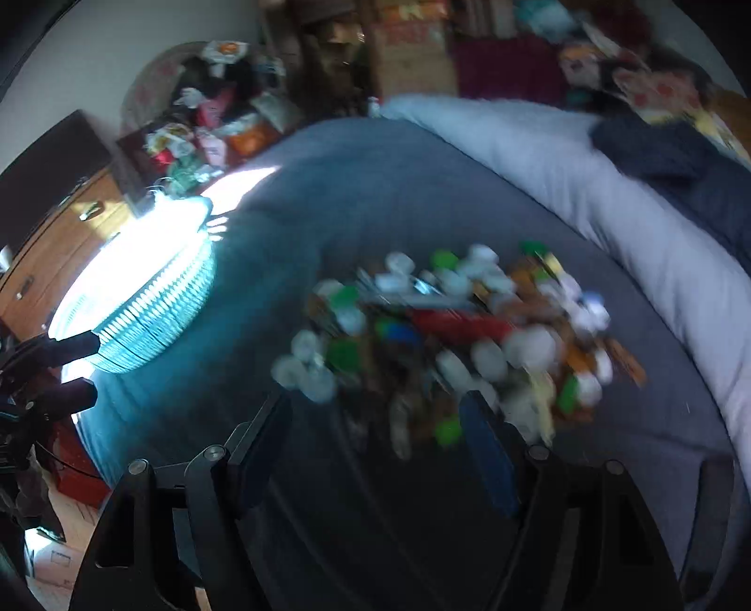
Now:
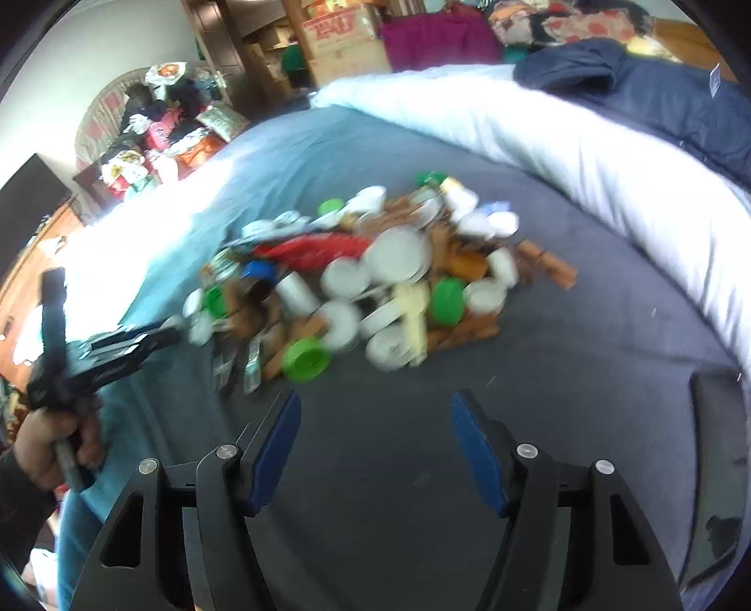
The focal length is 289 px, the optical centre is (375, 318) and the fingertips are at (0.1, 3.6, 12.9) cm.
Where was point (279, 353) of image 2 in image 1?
[425, 421]
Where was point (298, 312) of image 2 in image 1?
[460, 392]
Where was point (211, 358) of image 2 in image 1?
[341, 415]
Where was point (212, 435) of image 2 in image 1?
[360, 505]
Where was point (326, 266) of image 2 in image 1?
[474, 346]
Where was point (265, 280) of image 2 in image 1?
[411, 347]
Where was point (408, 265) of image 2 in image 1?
[545, 360]
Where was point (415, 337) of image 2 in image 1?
[545, 425]
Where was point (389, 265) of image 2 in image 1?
[531, 358]
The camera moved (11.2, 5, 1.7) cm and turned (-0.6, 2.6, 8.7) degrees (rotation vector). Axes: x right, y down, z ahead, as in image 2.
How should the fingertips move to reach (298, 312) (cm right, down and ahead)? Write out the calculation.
Same point in image 1: (460, 392)
Lens distortion: small
With the camera's turn undone = (460, 392) rotated by (0.6, -2.6, -8.7) degrees = (456, 375)
Parallax in x = 456 − 298 = 158 px
Pixels from centre = 456 − 375 = 81 px
Depth = (focal length × move right − pixels from centre × move ahead) / parallax = (289 × 11.2 − 81 × 1.7) / 158 = (3236.8 − 137.7) / 158 = 3099.1 / 158 = 19.6 cm
Right of the camera ≈ -5.4 cm
Down from the camera ≈ -0.4 cm
From the fingertips = (right, down, depth) − fingertips = (-5.4, -0.4, 19.6) − (0.1, 3.6, 12.9) = (-5.5, -4.0, 6.7) cm
Is that point where the fingertips would close? no
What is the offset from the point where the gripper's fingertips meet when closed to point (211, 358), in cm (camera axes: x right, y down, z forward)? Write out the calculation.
Same point in image 1: (341, 415)
Lens distortion: too large to triangulate
Estimated depth ≈ 21.9 cm
Right of the camera ≈ -14.2 cm
Down from the camera ≈ 3.5 cm
From the fingertips = (right, down, depth) − fingertips = (-14.2, 3.5, 21.9) − (0.1, 3.6, 12.9) = (-14.3, -0.1, 9.0) cm
Is that point where the fingertips would close? no
